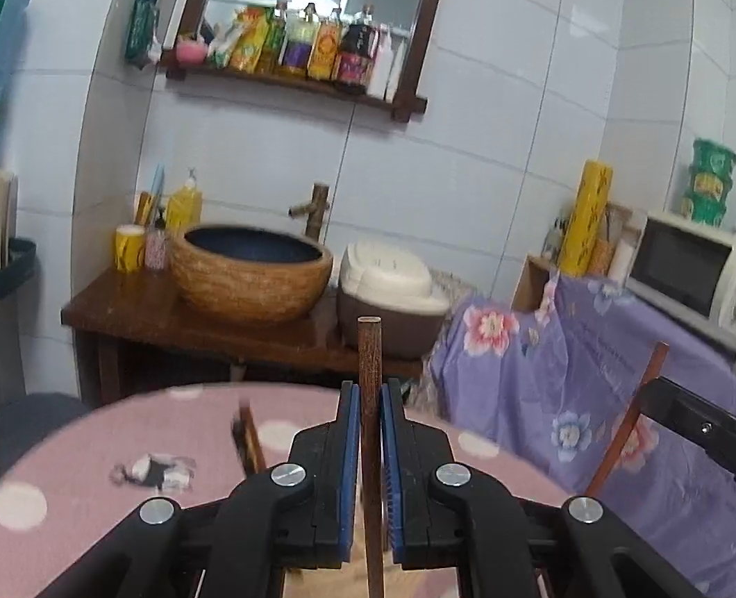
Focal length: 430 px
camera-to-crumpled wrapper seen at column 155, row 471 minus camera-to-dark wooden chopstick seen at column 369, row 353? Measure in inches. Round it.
From the viewpoint, the crumpled wrapper seen at column 155, row 471 is farther than the dark wooden chopstick seen at column 369, row 353 by approximately 12 inches.
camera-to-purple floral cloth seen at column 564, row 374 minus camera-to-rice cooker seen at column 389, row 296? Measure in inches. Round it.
From the viewpoint, the purple floral cloth seen at column 564, row 374 is farther than the rice cooker seen at column 389, row 296 by approximately 8 inches.
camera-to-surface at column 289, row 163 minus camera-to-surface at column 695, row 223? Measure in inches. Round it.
From the viewpoint, the surface at column 289, row 163 is farther than the surface at column 695, row 223 by approximately 13 inches.
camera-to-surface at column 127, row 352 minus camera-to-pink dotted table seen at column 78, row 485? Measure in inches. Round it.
From the viewpoint, the surface at column 127, row 352 is farther than the pink dotted table seen at column 78, row 485 by approximately 18 inches.
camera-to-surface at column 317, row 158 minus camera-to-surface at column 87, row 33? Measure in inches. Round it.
From the viewpoint, the surface at column 317, row 158 is farther than the surface at column 87, row 33 by approximately 23 inches.
